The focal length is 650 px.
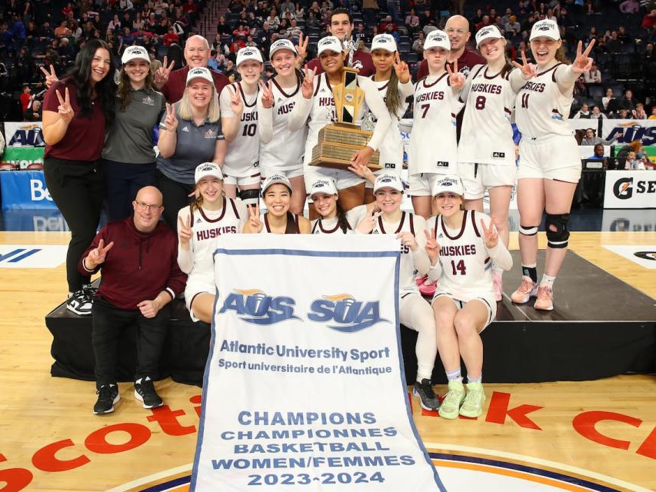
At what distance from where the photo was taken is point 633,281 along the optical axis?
6767mm

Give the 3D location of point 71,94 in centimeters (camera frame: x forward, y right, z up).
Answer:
(434, -174, 103)

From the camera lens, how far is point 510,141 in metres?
4.65

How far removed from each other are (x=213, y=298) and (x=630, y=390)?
112 inches

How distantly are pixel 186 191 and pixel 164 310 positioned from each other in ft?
3.31

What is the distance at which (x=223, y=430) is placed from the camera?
3.29 metres

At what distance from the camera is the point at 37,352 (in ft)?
16.1

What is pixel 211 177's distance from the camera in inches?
166

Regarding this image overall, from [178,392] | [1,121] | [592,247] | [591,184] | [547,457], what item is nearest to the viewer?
[547,457]

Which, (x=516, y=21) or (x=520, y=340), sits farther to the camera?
(x=516, y=21)

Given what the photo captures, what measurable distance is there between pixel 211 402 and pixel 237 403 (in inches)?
5.6

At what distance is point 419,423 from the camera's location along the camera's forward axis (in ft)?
12.5

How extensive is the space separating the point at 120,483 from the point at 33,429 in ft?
2.93

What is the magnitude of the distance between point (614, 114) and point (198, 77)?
12816 millimetres

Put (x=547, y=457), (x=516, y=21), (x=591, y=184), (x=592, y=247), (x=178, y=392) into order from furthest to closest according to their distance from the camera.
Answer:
(x=516, y=21) → (x=591, y=184) → (x=592, y=247) → (x=178, y=392) → (x=547, y=457)

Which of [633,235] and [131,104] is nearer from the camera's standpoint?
[131,104]

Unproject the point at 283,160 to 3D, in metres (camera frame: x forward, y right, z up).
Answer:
(4.77, -0.33, 0.63)

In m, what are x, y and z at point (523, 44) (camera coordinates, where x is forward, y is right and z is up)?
(17.34, 5.20, 5.36)

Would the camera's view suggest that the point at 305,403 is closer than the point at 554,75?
Yes

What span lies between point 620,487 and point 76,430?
2.92m

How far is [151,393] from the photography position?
160 inches

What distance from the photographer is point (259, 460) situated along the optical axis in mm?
3083

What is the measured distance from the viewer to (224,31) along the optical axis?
18900mm
